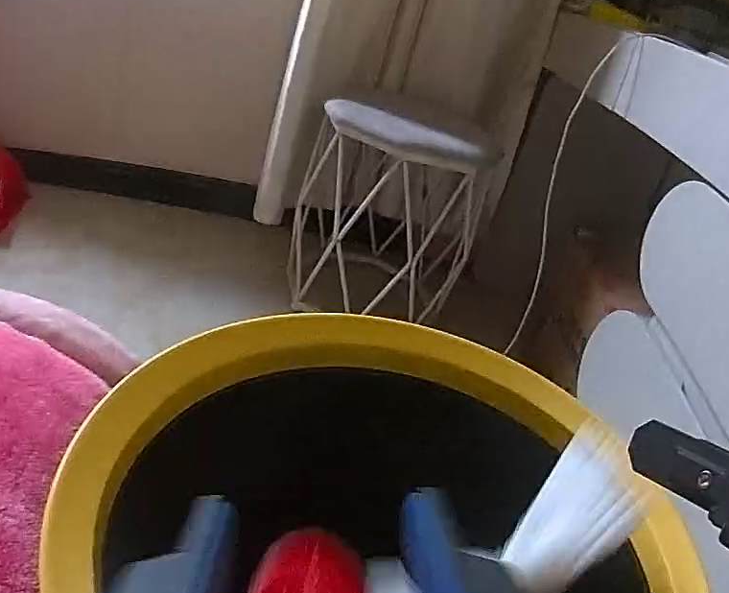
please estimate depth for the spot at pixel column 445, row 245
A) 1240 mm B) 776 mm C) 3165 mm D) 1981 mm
A)
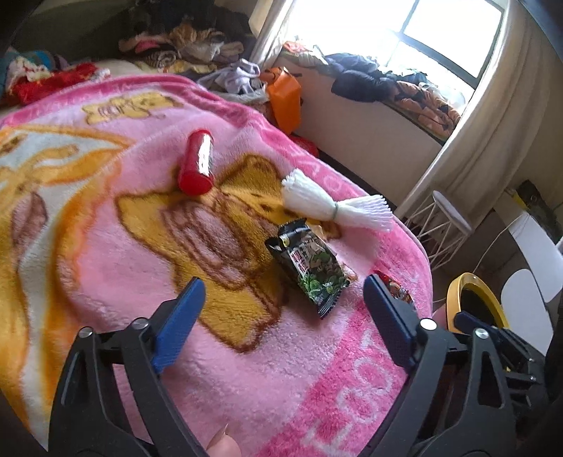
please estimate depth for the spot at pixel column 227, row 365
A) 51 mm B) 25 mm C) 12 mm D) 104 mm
D)
